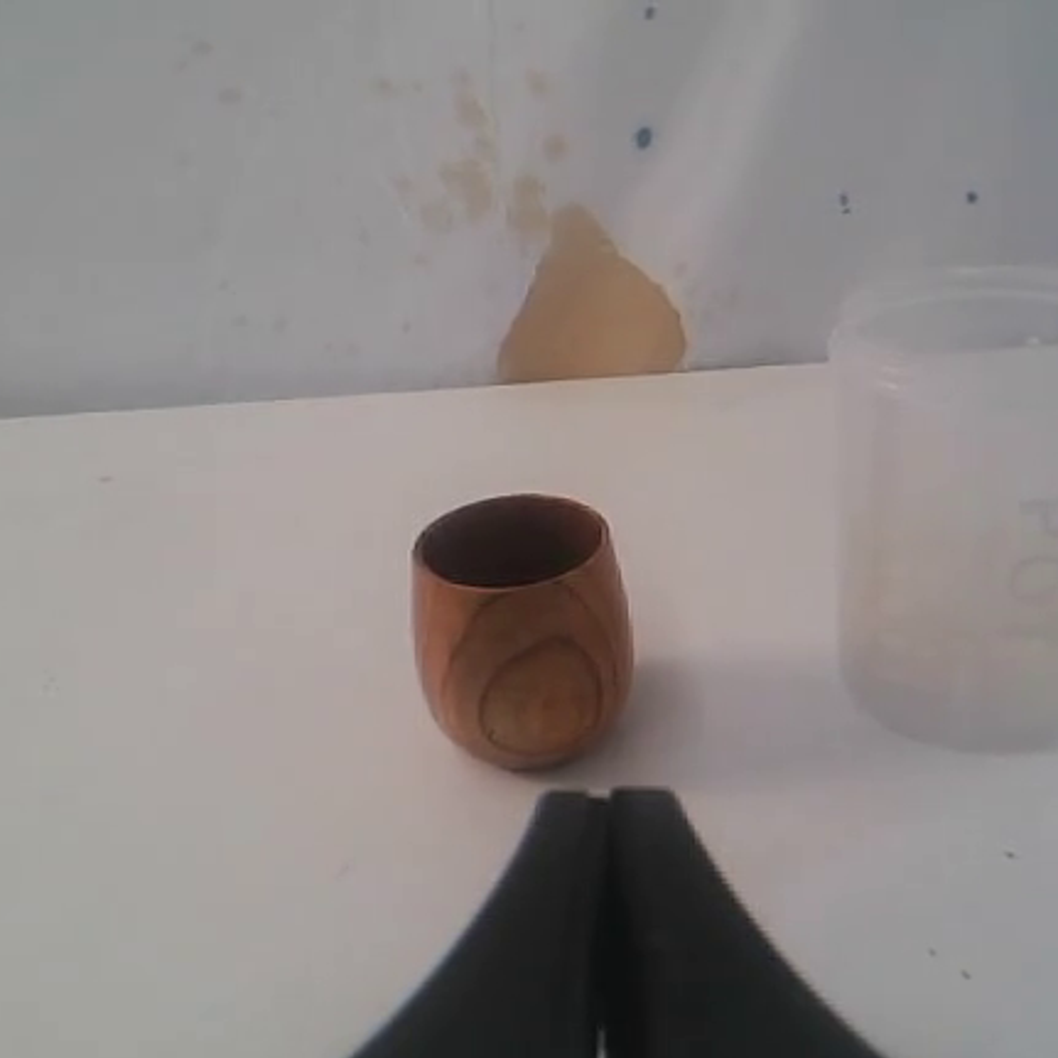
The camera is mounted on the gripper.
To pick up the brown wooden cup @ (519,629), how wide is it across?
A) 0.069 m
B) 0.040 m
A) 0.069 m
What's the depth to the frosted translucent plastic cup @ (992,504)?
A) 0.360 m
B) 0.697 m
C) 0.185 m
A) 0.360 m
